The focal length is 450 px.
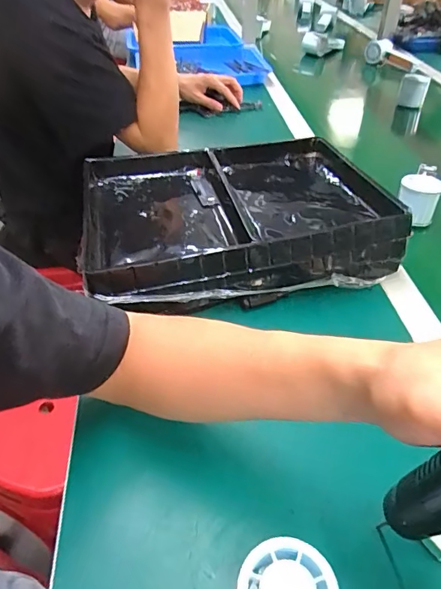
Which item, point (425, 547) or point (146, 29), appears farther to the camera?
point (146, 29)

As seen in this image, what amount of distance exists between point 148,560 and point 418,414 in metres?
0.25

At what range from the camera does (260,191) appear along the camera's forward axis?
2.109 ft

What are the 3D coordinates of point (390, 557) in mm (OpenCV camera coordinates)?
(124, 191, 328)

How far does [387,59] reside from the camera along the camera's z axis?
50.04 inches

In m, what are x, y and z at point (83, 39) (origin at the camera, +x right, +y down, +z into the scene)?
(-0.203, -0.377, 0.668)

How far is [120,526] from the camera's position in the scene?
1.126ft

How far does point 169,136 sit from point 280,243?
14.01 inches

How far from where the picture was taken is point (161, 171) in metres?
0.68

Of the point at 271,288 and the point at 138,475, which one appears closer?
the point at 138,475

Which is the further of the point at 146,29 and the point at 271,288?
the point at 146,29

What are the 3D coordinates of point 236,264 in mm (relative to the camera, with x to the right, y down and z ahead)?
(17, -33, 494)

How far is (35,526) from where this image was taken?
68.8 cm

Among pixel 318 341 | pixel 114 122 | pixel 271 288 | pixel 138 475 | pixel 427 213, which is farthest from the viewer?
pixel 114 122

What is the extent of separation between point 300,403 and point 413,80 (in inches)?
41.10

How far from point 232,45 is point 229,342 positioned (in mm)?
1178

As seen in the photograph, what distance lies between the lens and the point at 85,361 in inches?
13.14

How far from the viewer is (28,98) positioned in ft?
2.34

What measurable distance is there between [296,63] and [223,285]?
46.55 inches

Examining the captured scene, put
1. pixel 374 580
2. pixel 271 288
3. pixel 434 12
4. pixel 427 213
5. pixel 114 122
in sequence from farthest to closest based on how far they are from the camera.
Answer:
pixel 434 12 > pixel 114 122 > pixel 427 213 > pixel 271 288 > pixel 374 580

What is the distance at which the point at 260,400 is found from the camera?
297mm

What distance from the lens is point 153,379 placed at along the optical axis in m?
0.35

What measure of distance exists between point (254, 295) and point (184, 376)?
0.20 metres
